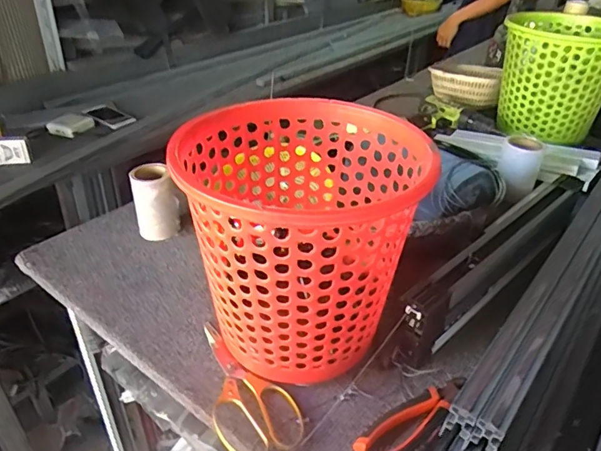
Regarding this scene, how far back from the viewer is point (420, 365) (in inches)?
22.03

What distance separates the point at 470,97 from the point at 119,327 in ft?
3.068

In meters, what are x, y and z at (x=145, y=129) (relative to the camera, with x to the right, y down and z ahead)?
(-0.399, -0.248, 1.266)

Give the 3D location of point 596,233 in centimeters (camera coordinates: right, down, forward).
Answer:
(38.3, 1.1, 63.4)

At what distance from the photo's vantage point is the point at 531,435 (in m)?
0.447

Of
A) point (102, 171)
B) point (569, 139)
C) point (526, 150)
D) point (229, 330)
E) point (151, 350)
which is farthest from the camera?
point (102, 171)

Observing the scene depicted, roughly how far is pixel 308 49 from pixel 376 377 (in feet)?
5.948

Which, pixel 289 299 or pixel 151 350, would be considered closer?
pixel 289 299

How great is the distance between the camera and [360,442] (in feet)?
1.529

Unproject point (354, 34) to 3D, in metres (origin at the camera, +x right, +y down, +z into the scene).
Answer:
(0.261, -0.922, 2.367)

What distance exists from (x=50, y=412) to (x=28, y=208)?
0.717 metres

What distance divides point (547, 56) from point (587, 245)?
1.611ft

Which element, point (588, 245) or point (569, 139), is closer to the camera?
point (588, 245)

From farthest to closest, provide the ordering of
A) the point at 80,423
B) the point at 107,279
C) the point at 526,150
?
1. the point at 80,423
2. the point at 526,150
3. the point at 107,279

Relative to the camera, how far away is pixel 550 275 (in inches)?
21.83

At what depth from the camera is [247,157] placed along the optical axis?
22.82 inches

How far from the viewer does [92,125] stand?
1281 millimetres

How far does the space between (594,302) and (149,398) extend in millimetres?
627

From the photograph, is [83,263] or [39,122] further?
[39,122]

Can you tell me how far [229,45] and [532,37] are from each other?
1.482 metres

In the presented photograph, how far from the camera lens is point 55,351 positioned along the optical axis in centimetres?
151.3

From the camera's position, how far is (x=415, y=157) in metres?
0.503

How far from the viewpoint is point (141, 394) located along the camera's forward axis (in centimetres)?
77.5
